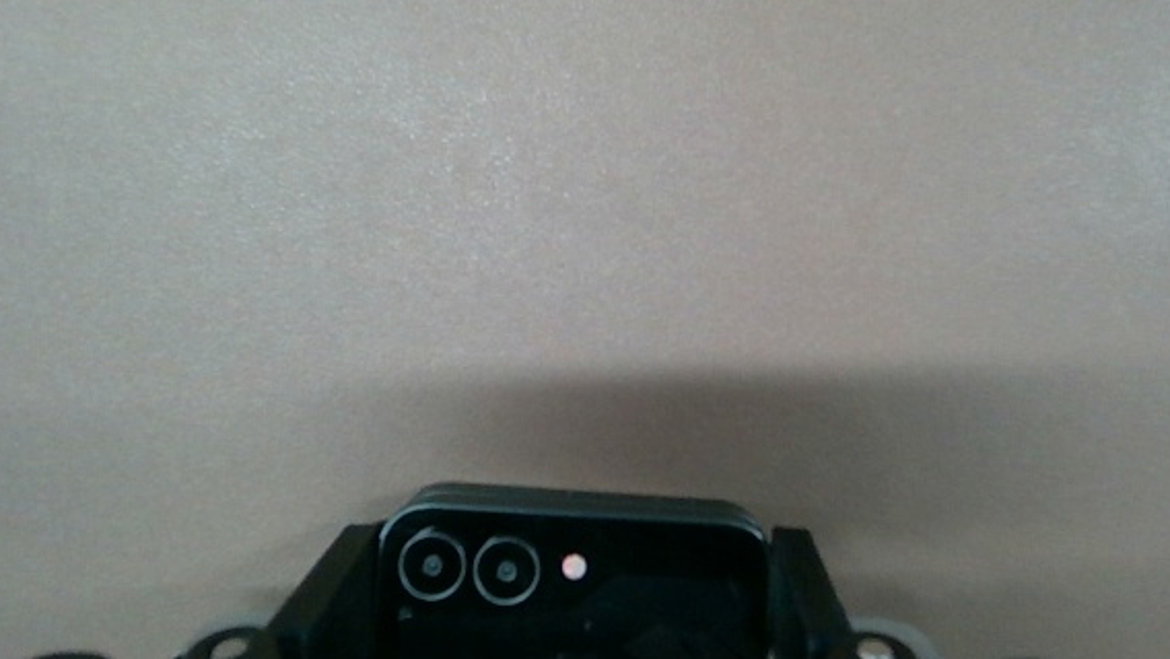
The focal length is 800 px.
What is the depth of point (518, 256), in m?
0.16
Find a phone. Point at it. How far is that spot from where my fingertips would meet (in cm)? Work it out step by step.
Where the fingertips would meet: pixel (583, 561), depth ≈ 16.4 cm
Phone: pixel (555, 627), depth ≈ 13.9 cm
Forward = object depth - fingertip depth = 13.9 - 16.4 = -2.5 cm
Right of the fingertips ≈ -0.3 cm
Down from the fingertips ≈ 0.3 cm
Total distance = √(forward² + right² + down²) = √((-2.5)² + (-0.3)² + 0.3²) = 2.5 cm
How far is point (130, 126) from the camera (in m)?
0.15
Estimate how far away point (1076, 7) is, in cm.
16.3
